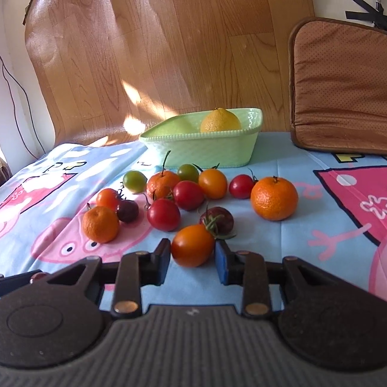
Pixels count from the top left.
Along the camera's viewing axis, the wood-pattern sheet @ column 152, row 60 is 41.8 cm out.
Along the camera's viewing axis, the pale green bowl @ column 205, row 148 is 27.7 cm out.
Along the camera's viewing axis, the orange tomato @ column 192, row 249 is 13.6 cm out.
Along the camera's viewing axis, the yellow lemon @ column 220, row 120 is 32.7 cm out.
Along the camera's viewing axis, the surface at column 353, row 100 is 33.3 cm out.
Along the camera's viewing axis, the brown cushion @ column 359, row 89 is 31.4 cm out.
